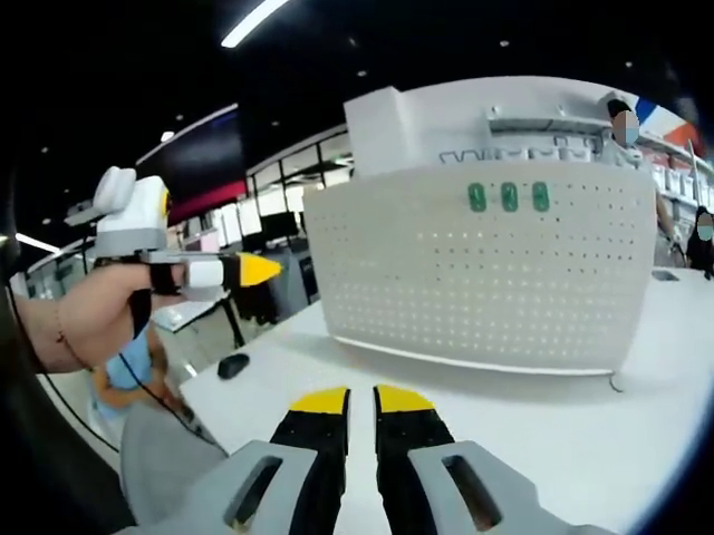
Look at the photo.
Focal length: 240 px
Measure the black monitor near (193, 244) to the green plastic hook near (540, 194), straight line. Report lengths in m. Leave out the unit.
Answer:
1.104
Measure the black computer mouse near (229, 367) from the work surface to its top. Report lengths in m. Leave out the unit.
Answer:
0.029
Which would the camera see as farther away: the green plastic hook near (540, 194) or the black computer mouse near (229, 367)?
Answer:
black computer mouse
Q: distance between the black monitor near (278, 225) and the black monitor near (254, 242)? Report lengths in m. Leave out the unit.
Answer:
0.393
